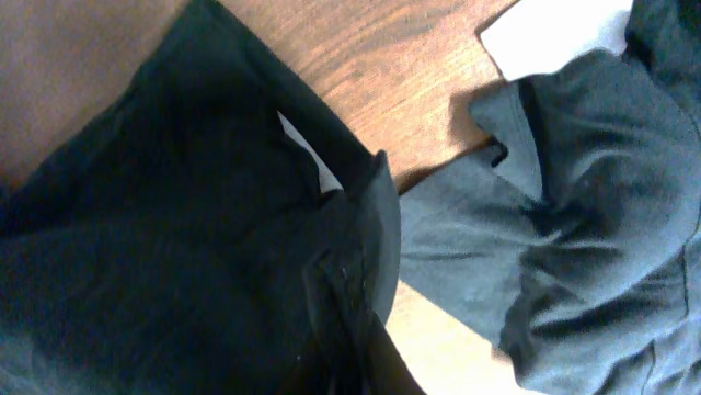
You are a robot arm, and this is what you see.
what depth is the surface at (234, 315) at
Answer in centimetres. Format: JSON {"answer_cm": 23.0}
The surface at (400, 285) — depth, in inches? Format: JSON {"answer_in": 9.8}
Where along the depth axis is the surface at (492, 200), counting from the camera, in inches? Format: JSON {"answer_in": 8.4}
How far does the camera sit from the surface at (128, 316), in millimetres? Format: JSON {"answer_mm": 229}
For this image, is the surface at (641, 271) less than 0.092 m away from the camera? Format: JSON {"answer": false}
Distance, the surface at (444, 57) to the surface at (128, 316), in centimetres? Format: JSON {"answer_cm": 25.3}
